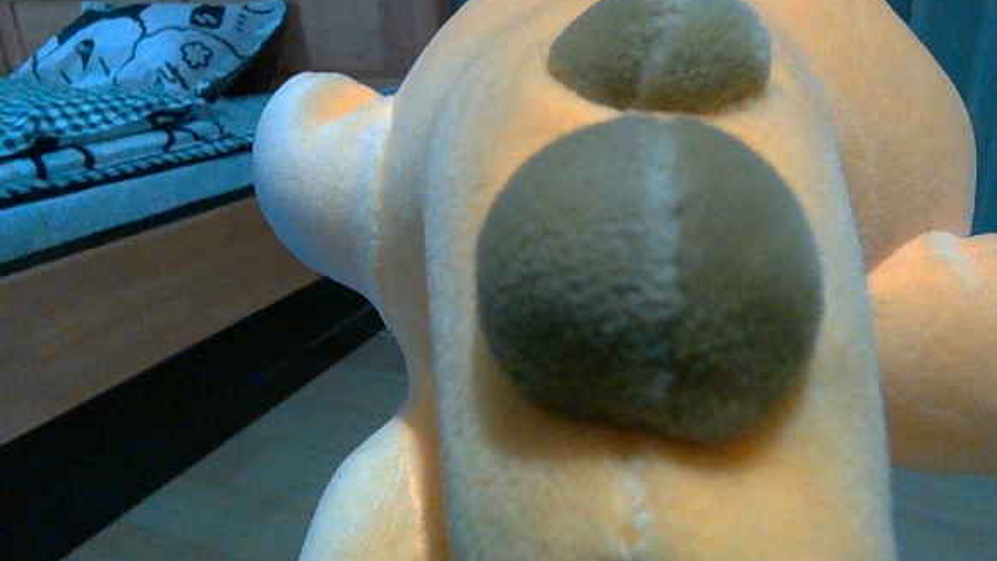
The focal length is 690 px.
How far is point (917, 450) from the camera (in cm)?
10.9
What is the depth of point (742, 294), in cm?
6.8
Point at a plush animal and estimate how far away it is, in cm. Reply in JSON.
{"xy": [654, 208], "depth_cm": 6.8}
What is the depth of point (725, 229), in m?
0.069
